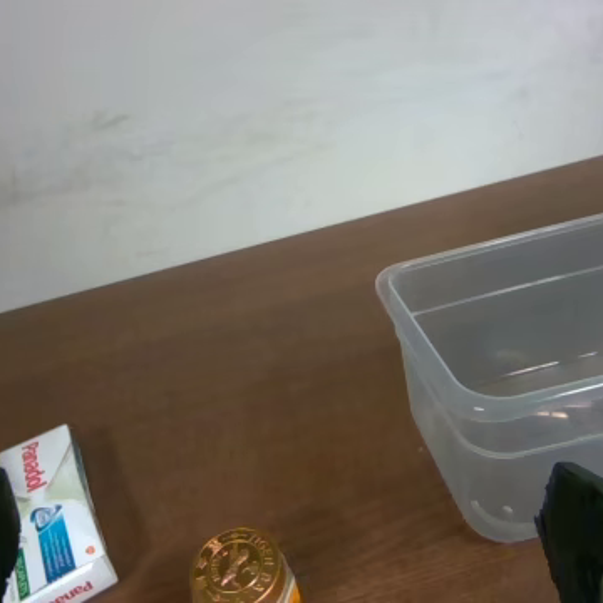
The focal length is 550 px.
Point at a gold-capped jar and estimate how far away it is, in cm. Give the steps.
Position in the image: (240, 575)
Edge pixels: (193, 565), (287, 565)
Apparent span = 287 − 193 = 94 px
Actual span ≈ 3.9 cm
Depth = focal length × actual span ÷ apparent span = 550 × 3.9 ÷ 94 = 22.8 cm
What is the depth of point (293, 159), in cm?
60.1
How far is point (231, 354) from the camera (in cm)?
44.8
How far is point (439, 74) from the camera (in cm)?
58.5
